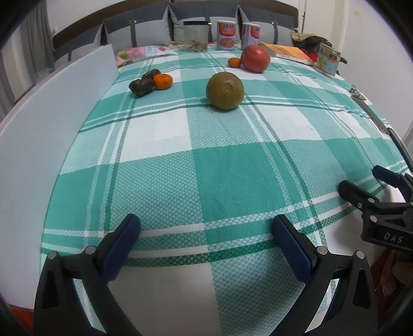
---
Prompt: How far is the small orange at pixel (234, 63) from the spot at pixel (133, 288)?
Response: The distance separating the small orange at pixel (234, 63) and the spot at pixel (133, 288) is roughly 16.2 inches.

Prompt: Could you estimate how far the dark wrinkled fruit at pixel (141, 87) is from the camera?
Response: Relative to the camera, the dark wrinkled fruit at pixel (141, 87) sits at a depth of 8.4 inches.

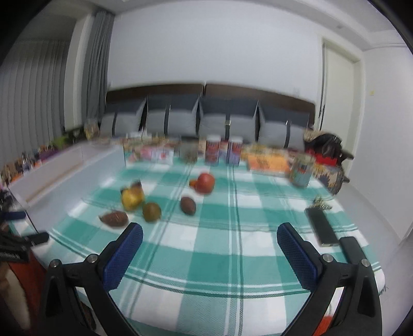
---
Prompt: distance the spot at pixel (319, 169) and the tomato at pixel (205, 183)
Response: Taking depth into account, the spot at pixel (319, 169) and the tomato at pixel (205, 183) are 42.3 inches apart.

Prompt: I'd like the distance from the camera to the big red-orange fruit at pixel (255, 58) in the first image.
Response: The big red-orange fruit at pixel (255, 58) in the first image has a depth from the camera of 10.2 inches.

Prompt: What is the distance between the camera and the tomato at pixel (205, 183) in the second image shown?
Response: From where the picture was taken, the tomato at pixel (205, 183) in the second image shown is about 18.8 inches away.

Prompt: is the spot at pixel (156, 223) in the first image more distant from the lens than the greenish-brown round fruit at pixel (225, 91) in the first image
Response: no

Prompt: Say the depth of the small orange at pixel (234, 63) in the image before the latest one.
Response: The depth at the small orange at pixel (234, 63) in the image before the latest one is 11.8 inches.

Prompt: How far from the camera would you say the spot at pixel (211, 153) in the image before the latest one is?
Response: The image puts the spot at pixel (211, 153) in the image before the latest one at a depth of 5.9 inches.

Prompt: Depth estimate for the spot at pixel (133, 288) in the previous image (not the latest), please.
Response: The camera is separated from the spot at pixel (133, 288) in the previous image (not the latest) by 3.2 inches.

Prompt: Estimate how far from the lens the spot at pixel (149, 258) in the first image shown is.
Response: From where the picture was taken, the spot at pixel (149, 258) in the first image shown is about 3.7 inches away.

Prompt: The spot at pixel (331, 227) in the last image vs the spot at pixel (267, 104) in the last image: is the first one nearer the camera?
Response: yes

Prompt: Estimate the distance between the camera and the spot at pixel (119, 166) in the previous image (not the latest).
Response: Seen from the camera, the spot at pixel (119, 166) in the previous image (not the latest) lies at a depth of 5.7 inches.

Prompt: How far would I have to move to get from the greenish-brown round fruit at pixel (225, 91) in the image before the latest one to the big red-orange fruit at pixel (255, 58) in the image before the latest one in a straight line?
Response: Measured point to point, the greenish-brown round fruit at pixel (225, 91) in the image before the latest one and the big red-orange fruit at pixel (255, 58) in the image before the latest one are 7.4 inches apart.

